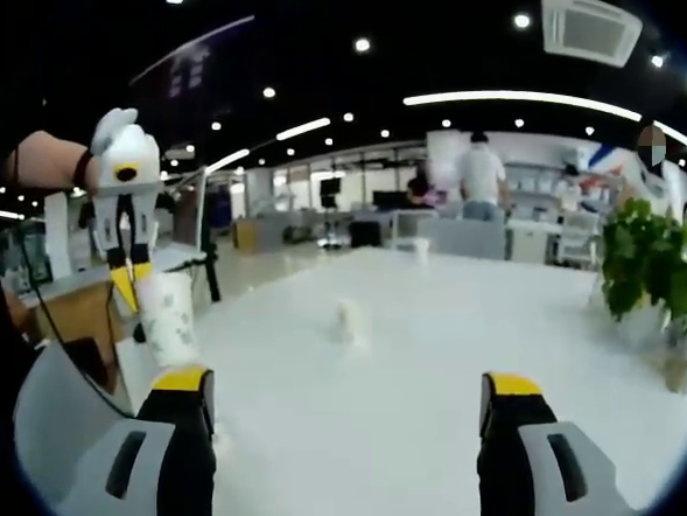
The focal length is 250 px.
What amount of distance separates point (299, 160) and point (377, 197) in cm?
198.0

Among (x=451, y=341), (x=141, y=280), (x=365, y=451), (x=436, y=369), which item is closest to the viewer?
(x=141, y=280)

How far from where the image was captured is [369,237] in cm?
463.0

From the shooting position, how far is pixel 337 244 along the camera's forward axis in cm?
497.4

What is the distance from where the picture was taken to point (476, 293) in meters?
0.626

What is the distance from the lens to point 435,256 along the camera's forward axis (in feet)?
3.566

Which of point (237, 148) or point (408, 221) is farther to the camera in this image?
point (237, 148)

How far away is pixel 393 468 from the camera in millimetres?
185

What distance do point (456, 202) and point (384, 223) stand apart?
171.2 centimetres

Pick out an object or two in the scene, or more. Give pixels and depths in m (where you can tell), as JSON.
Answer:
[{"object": "small cup", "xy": [348, 318], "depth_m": 0.422}, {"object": "paper cup", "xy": [169, 318], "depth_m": 0.180}, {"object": "plant", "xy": [647, 256]}]

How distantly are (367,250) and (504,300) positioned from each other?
80.1cm

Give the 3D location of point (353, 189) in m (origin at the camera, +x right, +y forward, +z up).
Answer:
(0.232, 5.345, 1.512)

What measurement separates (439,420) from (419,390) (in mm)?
65

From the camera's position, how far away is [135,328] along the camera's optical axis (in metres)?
0.437

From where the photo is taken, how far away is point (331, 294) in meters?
0.701

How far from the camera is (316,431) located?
0.246 m

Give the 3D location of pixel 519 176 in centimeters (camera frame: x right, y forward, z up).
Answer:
(334.8, 367.0, 157.9)

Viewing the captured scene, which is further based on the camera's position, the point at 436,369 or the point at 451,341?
the point at 451,341
